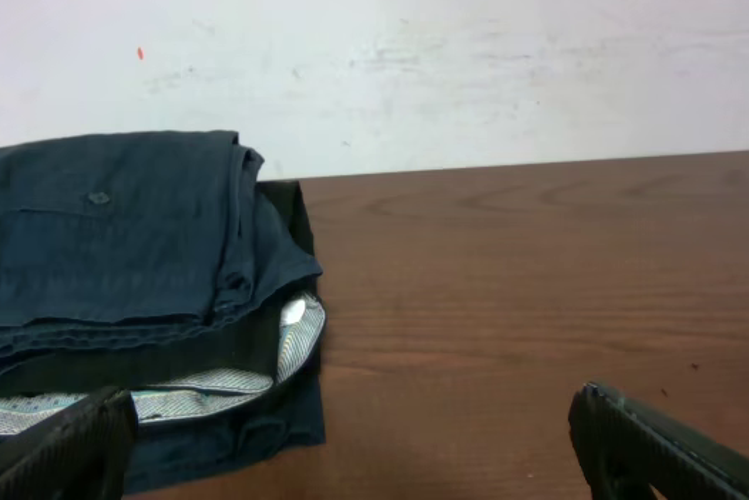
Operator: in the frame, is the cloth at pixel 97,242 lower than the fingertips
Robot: no
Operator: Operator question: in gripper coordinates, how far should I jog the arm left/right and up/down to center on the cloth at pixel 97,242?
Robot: 165 millimeters to the left, then 57 millimeters down
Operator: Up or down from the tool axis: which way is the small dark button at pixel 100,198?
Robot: down
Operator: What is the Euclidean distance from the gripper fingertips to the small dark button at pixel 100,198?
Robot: about 294 millimeters
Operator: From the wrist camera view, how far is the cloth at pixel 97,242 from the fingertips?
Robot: about 262 millimeters
